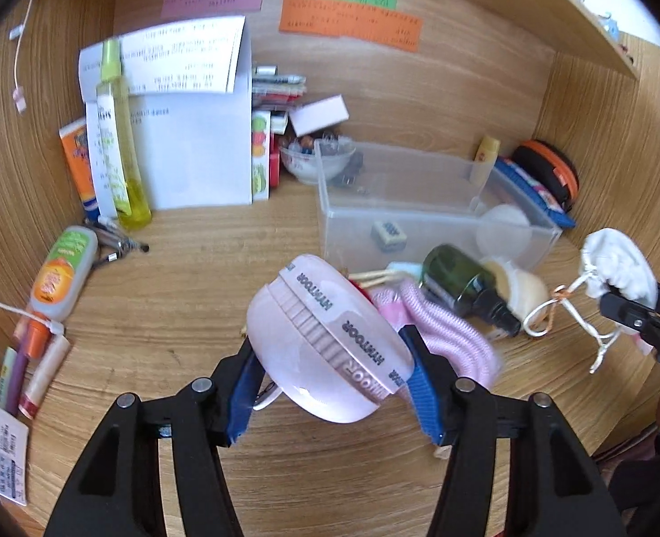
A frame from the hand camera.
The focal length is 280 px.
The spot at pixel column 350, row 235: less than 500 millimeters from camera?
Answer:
Yes.
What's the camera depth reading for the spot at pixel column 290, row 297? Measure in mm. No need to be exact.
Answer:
83
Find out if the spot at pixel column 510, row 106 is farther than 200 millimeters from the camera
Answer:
Yes.
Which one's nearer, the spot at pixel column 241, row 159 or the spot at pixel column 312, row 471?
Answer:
spot at pixel column 312, row 471
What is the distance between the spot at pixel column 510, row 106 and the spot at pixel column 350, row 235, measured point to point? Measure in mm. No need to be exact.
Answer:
476
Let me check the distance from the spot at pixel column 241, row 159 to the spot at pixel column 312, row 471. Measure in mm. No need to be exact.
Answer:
297
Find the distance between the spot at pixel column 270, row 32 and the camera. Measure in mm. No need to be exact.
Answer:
269
